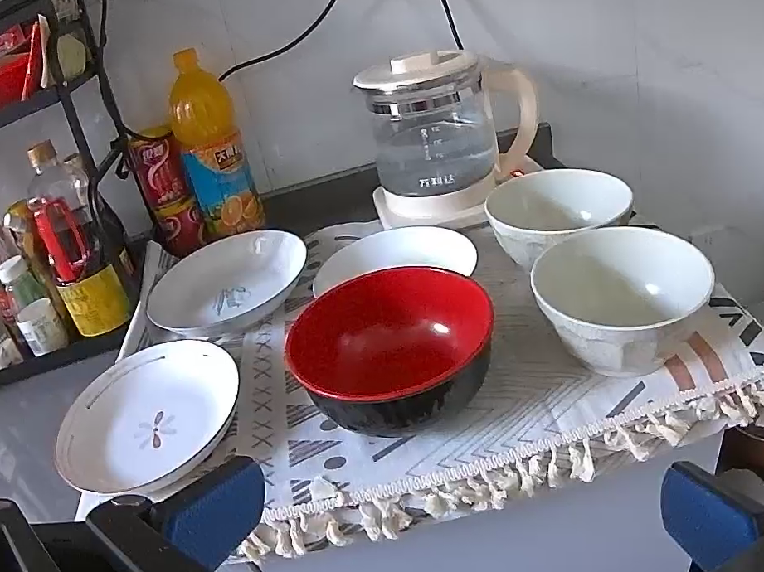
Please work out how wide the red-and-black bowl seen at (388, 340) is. The span of the red-and-black bowl seen at (388, 340) from edge to edge is 160 mm.
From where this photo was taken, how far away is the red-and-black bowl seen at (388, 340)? The distance between the lens and the red-and-black bowl seen at (388, 340) is 532 mm.
